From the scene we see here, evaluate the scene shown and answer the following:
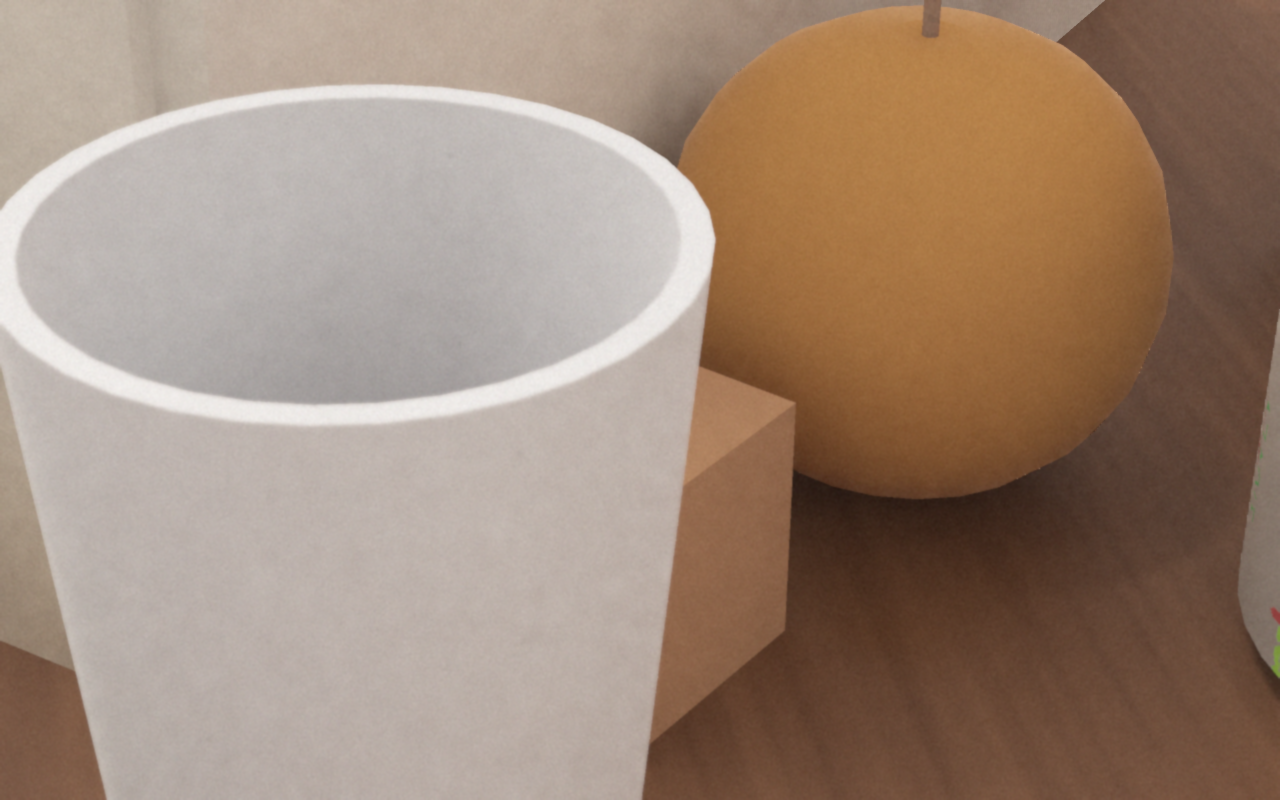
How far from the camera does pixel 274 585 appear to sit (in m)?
0.22

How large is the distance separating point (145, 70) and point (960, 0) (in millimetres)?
232

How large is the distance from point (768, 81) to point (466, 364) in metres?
0.12

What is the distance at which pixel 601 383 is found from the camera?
0.731ft

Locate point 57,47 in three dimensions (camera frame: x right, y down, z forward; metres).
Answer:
(-0.069, -0.042, 0.312)

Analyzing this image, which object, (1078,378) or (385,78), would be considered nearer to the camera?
(385,78)

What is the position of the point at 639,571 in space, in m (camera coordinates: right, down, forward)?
(0.000, 0.016, 0.242)

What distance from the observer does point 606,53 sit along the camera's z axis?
0.39 meters

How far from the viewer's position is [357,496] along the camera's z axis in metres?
0.22

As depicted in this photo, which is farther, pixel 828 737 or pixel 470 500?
pixel 828 737

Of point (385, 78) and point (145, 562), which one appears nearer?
point (145, 562)

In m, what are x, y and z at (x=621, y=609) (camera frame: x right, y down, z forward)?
(-0.002, 0.019, 0.242)

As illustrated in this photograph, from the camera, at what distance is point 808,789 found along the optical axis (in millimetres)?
345

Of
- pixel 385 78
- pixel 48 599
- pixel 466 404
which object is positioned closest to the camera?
pixel 466 404

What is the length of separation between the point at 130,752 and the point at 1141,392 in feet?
0.76

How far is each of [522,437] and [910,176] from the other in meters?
0.15

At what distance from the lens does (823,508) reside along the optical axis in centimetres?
40.3

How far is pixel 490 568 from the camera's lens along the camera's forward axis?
0.23 meters

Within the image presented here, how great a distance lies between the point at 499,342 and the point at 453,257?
0.01 metres

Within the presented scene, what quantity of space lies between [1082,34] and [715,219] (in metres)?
0.21

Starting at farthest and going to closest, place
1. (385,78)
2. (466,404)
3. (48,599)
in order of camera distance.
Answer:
(48,599) → (385,78) → (466,404)

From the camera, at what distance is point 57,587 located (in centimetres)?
24.8

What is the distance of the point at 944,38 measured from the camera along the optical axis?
38.0 centimetres
